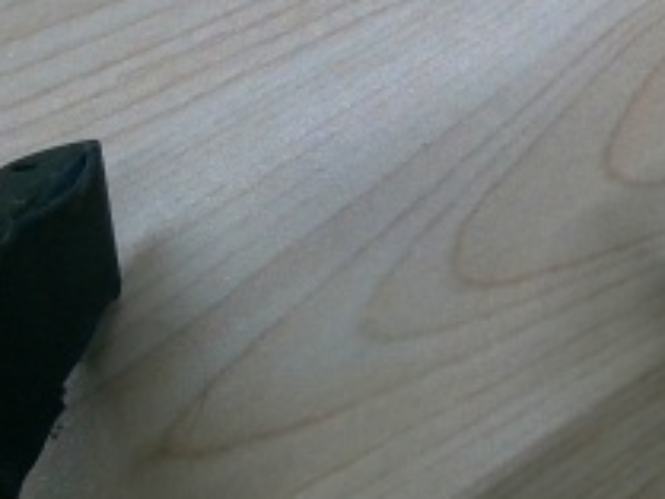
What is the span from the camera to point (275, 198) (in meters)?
0.106

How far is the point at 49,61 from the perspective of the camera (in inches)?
4.56

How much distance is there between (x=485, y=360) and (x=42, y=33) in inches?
3.58

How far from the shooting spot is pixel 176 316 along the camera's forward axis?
0.331 feet

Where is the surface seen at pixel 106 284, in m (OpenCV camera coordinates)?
(-0.031, 0.005, 0.096)

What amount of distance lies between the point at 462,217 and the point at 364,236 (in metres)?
0.015

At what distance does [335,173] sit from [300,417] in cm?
3.7

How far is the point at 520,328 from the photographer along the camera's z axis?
0.099 metres

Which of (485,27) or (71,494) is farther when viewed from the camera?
(485,27)

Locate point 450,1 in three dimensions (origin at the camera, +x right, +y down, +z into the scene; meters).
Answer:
(0.021, -0.044, 0.118)

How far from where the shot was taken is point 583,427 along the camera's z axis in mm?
94

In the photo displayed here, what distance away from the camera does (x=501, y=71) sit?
0.113m

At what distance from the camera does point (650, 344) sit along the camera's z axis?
0.319 feet

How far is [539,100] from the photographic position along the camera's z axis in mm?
111

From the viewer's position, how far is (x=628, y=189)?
0.105 meters

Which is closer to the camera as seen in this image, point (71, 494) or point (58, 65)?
point (71, 494)

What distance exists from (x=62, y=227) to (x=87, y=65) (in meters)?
0.048

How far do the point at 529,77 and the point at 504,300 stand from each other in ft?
0.128

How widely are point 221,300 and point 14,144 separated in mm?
43

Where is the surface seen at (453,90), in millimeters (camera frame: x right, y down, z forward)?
(20, -26, 112)

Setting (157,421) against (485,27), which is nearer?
(157,421)
